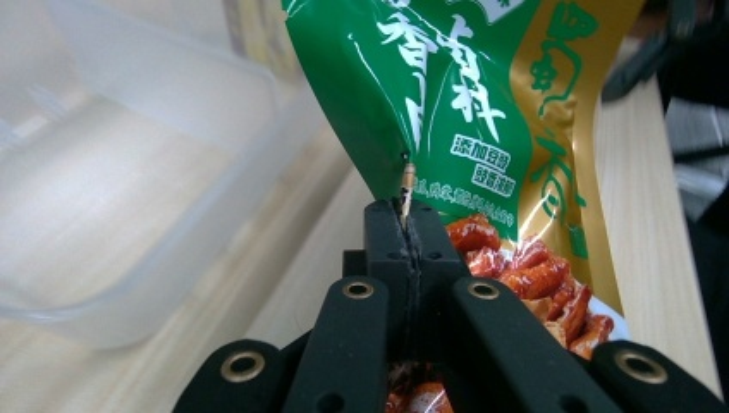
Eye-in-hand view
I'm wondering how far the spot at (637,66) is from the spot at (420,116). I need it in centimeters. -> Approx. 17.2 cm
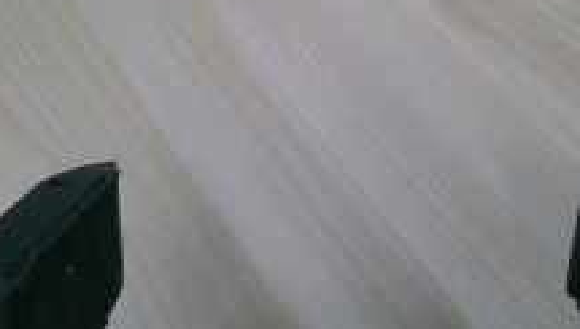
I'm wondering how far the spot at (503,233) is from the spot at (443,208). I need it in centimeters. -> Approx. 1.4 cm
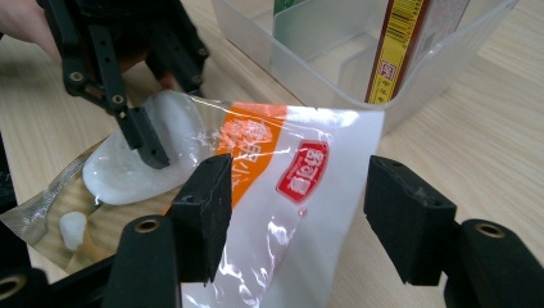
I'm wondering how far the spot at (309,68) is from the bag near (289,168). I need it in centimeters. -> Approx. 7.4 cm
